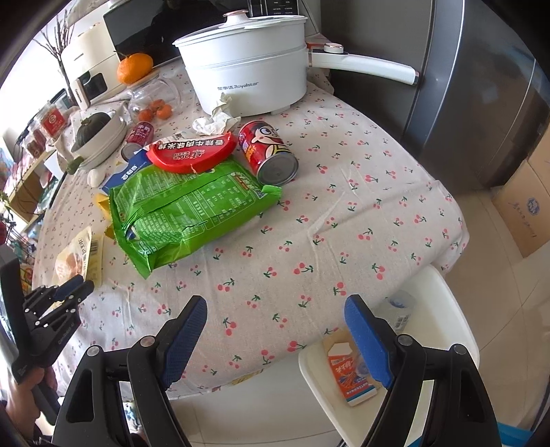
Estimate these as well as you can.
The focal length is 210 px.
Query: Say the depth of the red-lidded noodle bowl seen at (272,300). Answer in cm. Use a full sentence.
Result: The camera can't see the red-lidded noodle bowl from here.
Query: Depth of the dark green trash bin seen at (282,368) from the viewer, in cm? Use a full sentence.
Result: I can't tell, because I don't see any dark green trash bin.
